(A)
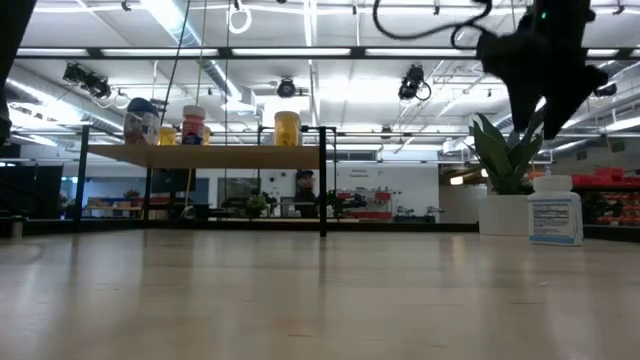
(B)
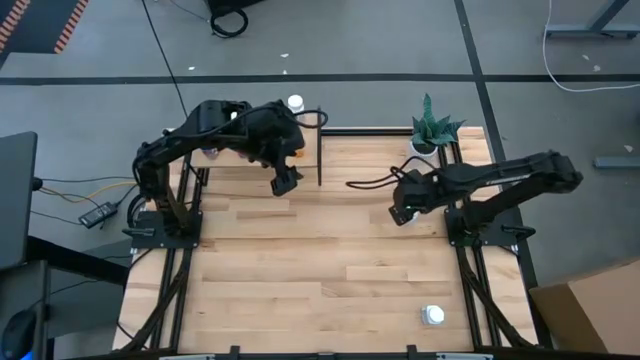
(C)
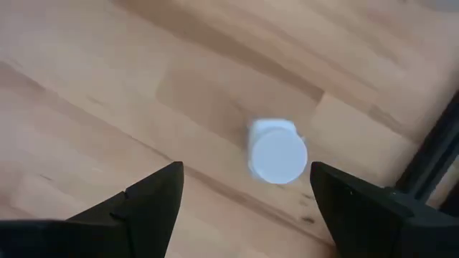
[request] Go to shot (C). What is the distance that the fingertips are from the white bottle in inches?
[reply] approx. 2.3 inches
